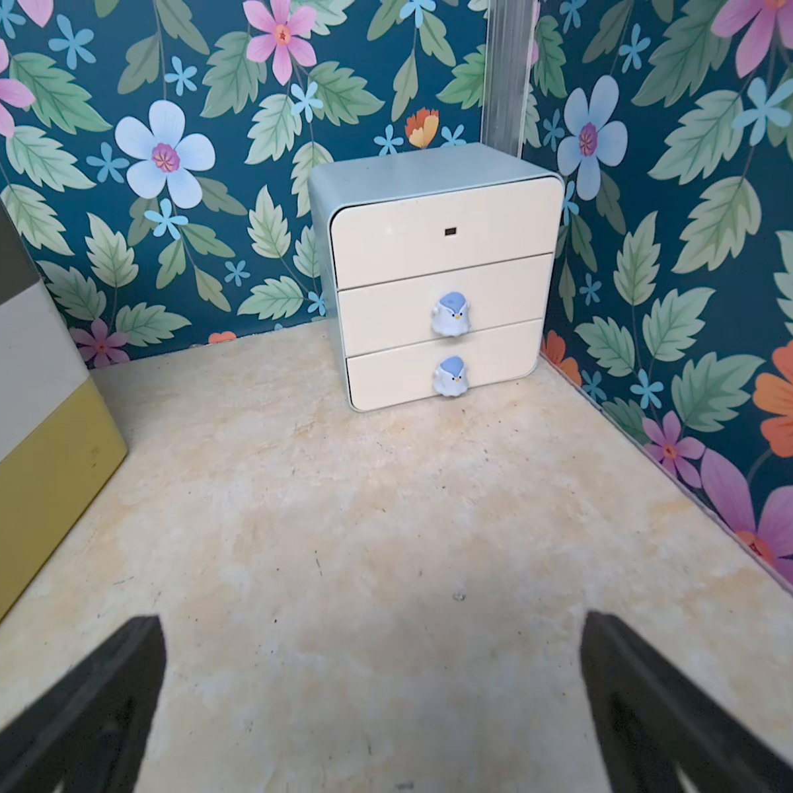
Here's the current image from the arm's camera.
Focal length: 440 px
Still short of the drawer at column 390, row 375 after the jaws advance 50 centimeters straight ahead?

no

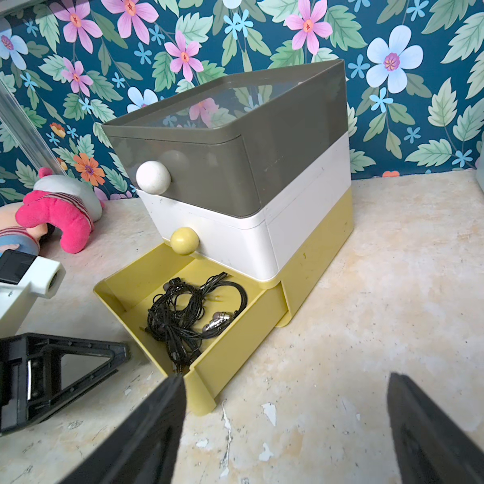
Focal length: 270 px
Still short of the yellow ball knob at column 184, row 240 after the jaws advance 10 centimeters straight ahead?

yes

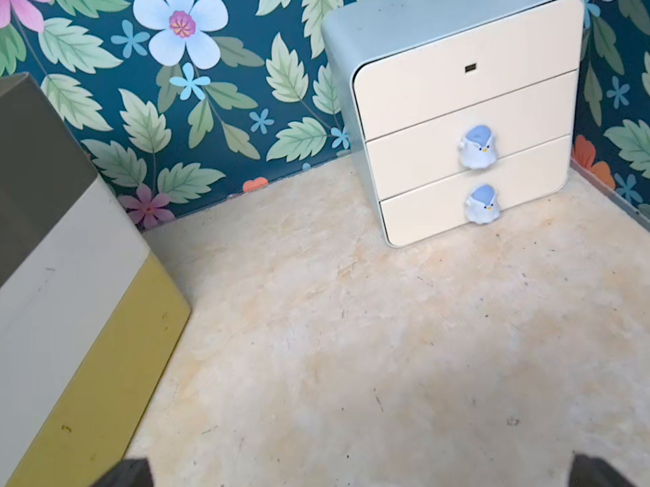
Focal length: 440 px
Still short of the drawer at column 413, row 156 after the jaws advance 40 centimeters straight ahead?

no

